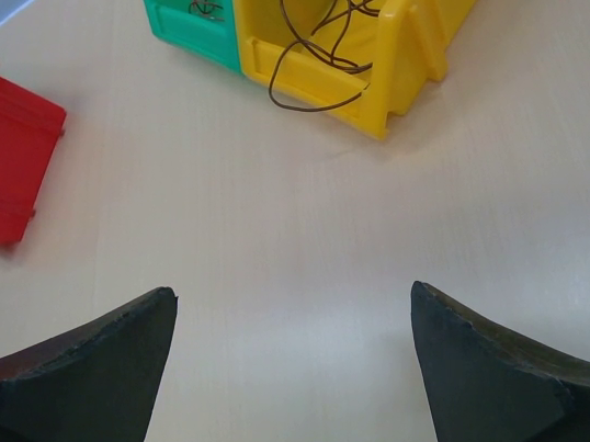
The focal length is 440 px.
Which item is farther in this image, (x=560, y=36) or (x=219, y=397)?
(x=219, y=397)

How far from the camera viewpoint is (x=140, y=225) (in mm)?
359

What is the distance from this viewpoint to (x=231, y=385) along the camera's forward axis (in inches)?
10.86

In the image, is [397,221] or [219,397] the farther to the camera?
[219,397]

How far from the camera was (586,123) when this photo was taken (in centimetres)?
21.9

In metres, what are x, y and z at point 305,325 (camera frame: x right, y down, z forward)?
(0.006, 0.064, 0.263)

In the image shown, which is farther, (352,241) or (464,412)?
(352,241)

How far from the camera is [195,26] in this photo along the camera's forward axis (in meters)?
0.329

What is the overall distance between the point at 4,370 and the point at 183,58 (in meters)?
0.361

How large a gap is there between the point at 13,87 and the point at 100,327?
1.357 ft

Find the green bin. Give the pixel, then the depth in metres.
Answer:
(190, 40), 0.340 metres

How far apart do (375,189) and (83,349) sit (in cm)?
20.5

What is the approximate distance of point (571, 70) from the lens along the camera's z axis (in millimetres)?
230

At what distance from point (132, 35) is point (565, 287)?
43.7 centimetres

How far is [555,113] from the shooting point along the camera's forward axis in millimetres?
227

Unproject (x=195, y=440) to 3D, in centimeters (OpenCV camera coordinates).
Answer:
(-6.5, 14.3, 27.7)

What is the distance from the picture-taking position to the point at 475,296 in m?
0.221

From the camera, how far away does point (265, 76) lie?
288mm
